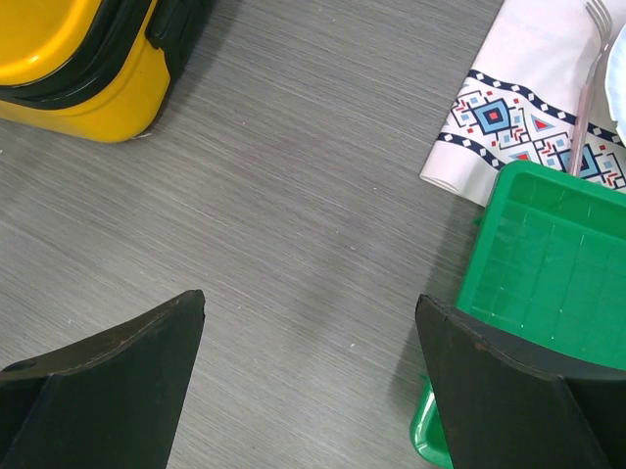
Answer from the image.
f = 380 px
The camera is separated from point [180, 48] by 37.3 centimeters.
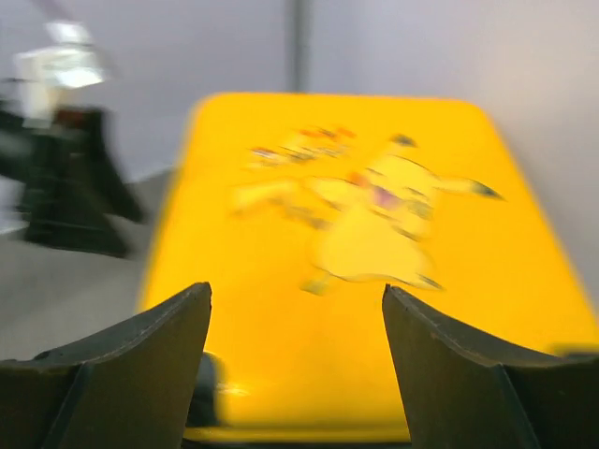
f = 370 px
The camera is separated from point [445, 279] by 28.9 centimeters.
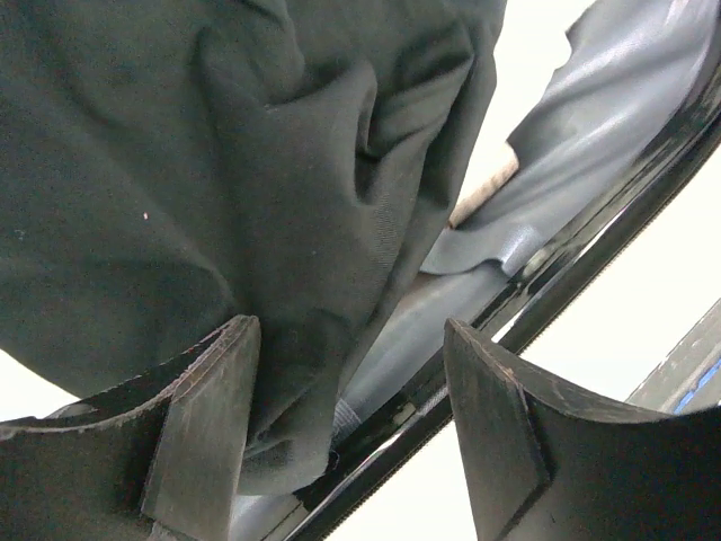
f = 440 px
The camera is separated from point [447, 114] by 16.3 centimeters.
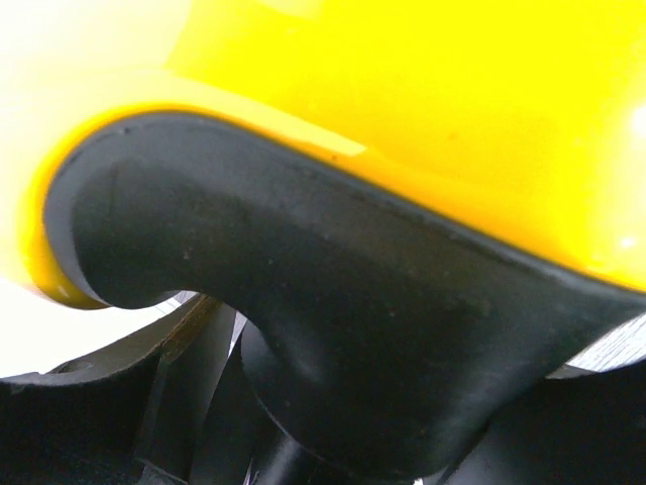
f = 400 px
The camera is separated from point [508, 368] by 5.4 centimeters.
